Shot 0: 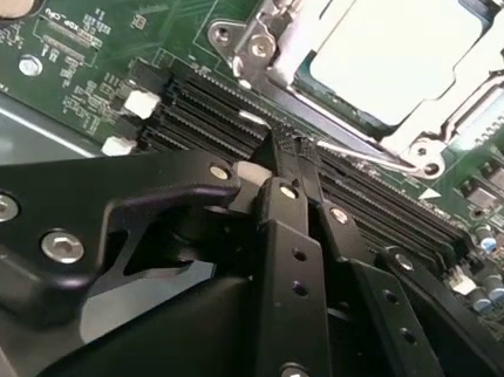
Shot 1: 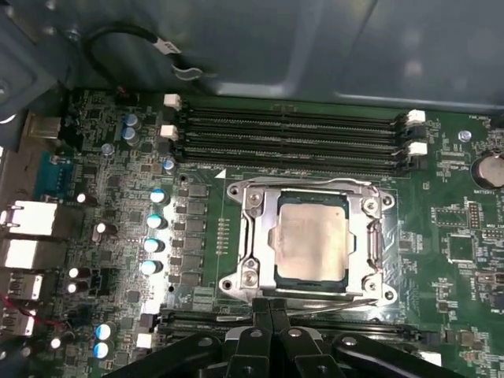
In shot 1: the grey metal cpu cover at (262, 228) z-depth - 18.1cm
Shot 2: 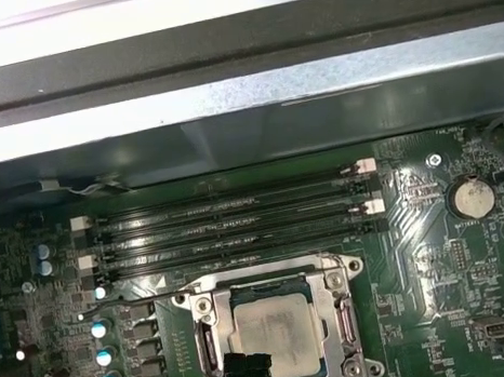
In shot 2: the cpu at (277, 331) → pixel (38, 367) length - 13.2cm
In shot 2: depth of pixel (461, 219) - 23.2cm
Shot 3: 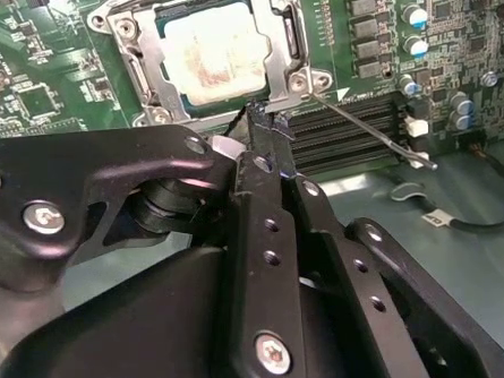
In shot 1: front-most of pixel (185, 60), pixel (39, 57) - Pixel (39, 57)
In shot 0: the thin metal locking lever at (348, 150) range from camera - 17.6cm
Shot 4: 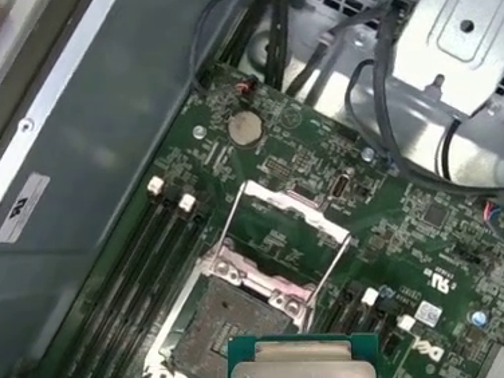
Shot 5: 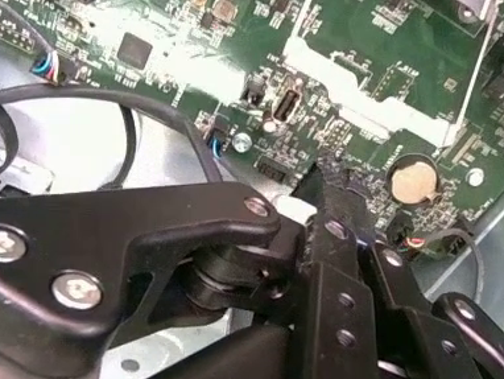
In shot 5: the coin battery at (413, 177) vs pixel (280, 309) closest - Pixel (280, 309)
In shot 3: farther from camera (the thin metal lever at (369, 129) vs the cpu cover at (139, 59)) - The thin metal lever
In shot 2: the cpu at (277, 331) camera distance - 21.8cm
